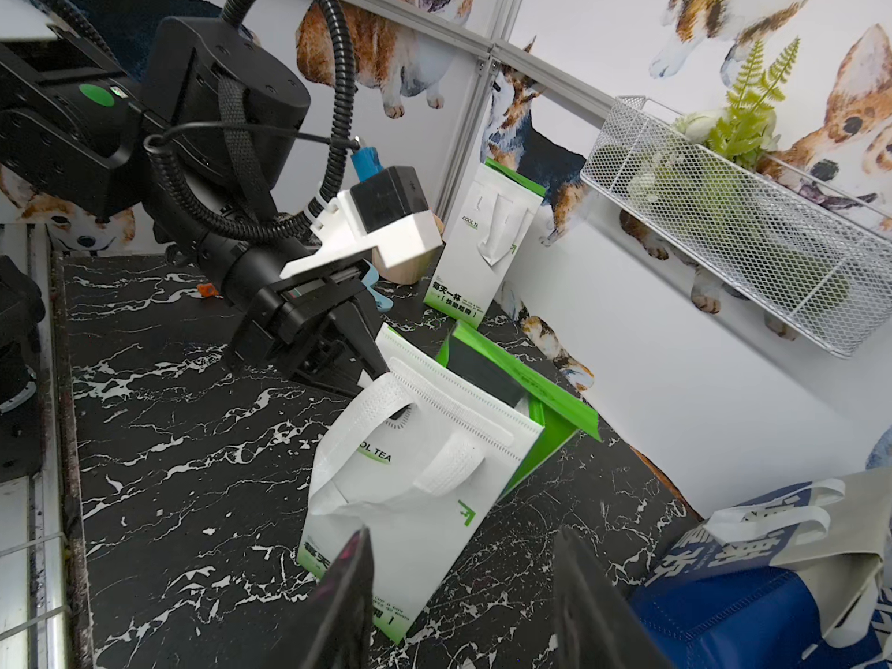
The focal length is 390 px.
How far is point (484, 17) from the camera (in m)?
0.777
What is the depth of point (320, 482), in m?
0.254
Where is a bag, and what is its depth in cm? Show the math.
Location: (411, 473)
Endpoints: (321, 438), (470, 535)
Apparent size = sqrt((470 - 321)**2 + (535 - 438)**2) = 178 px
Physical size ~ 12.2 cm
Distance = focal length * physical size / apparent size = 390 * 12.2 / 178 = 26.7 cm
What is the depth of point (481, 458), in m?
0.241
